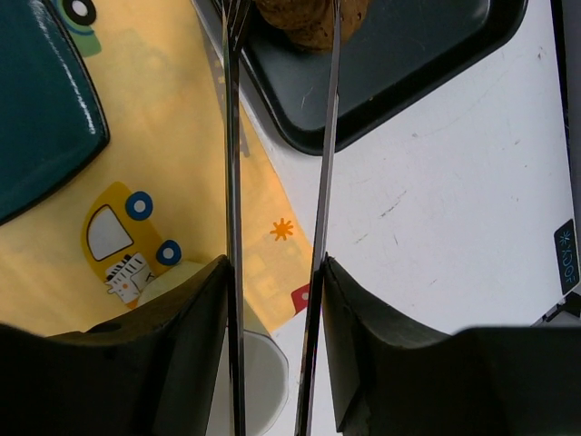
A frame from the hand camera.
what is distance of the surface at (415, 294) to the camera
Reply in plain English.
The distance from the camera to the surface at (415, 294) comes out to 14.4 in.
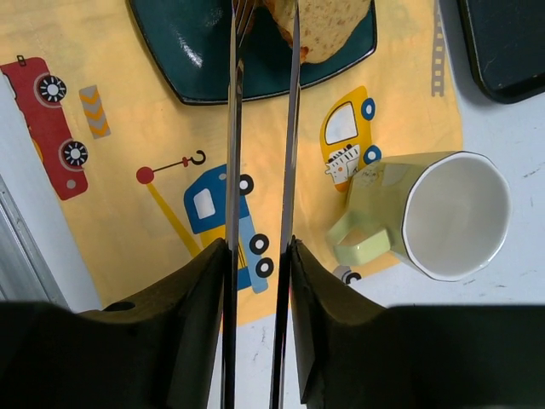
what is distance of the surface at (109, 192) to the camera
Reply in plain English.
The distance from the camera to the surface at (109, 192) comes out to 10.5 in.
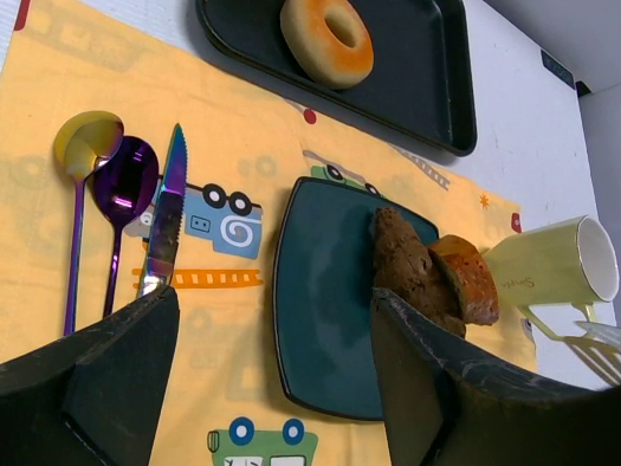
what is distance of the surface at (267, 182) to the camera
Reply in plain English.
The distance from the camera to the surface at (267, 182) comes out to 14.5 in.
